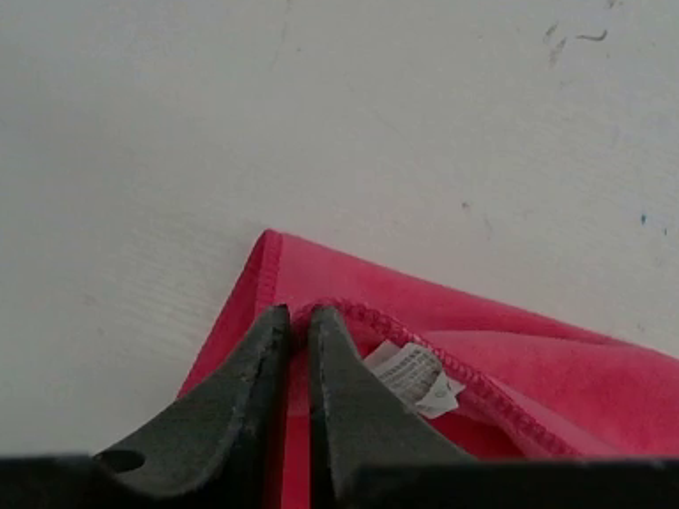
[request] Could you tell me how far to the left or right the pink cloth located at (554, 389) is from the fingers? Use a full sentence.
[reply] Measured left/right from the fingertips, the pink cloth sits 3.4 inches right.
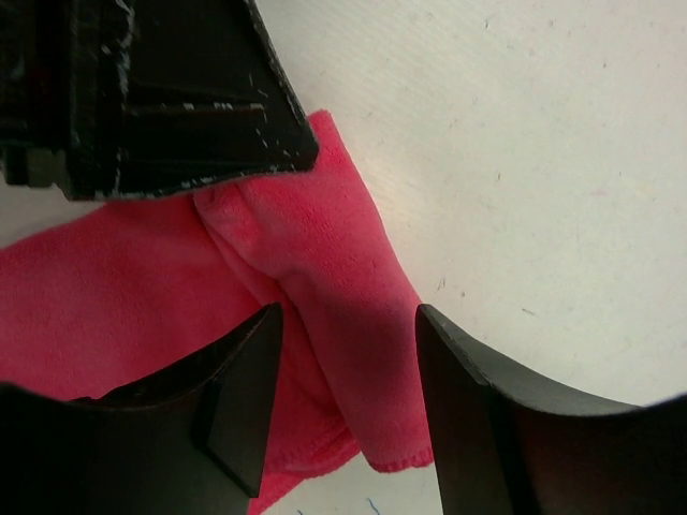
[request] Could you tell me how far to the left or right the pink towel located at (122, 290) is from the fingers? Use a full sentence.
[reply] Measured left/right from the fingertips, the pink towel sits 3.4 inches left.
